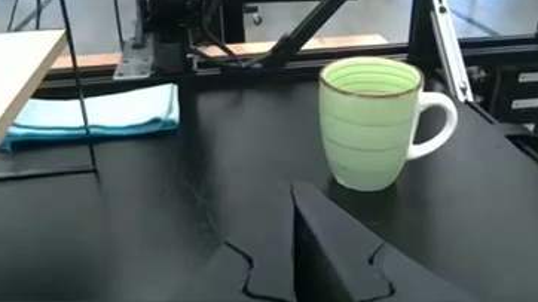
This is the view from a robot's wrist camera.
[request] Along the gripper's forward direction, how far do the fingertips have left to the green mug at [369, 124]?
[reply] For the fingertips to be even with the green mug at [369, 124], the arm must advance 27.6 centimetres.
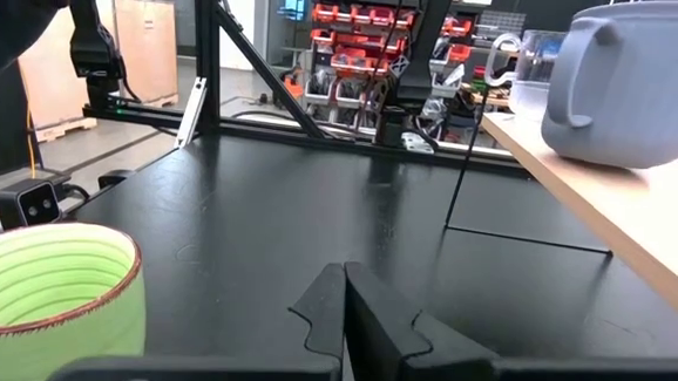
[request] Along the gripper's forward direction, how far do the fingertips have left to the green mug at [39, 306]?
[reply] For the fingertips to be even with the green mug at [39, 306], the arm must advance 8.3 centimetres.
